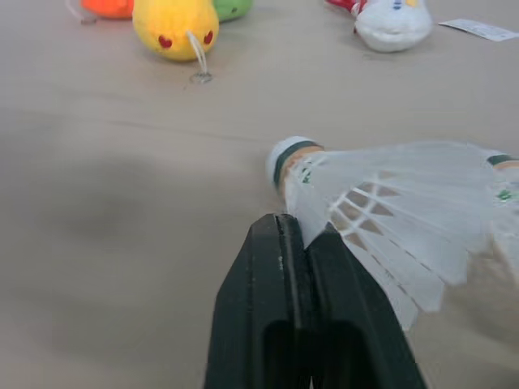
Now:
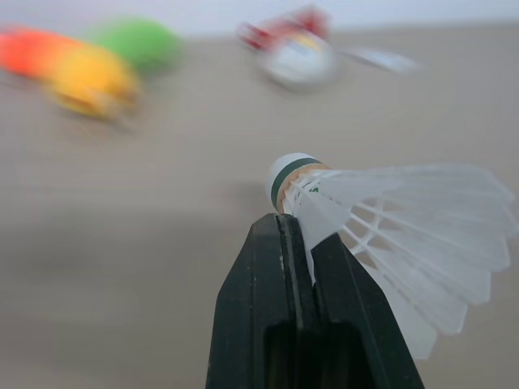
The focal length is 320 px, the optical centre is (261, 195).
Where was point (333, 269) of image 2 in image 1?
on the gripper
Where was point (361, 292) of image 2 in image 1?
on the gripper
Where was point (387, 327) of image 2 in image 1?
on the gripper
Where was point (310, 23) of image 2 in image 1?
out of view
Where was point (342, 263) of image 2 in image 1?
on the gripper
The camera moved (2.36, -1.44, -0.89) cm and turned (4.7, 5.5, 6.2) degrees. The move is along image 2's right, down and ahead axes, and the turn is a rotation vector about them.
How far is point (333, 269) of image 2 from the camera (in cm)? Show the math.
In image 1: it moves with the camera, so can't triangulate
Estimated depth ≈ 6.5 cm
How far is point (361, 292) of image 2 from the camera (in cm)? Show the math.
In image 1: it moves with the camera, so can't triangulate
Estimated depth ≈ 6.3 cm
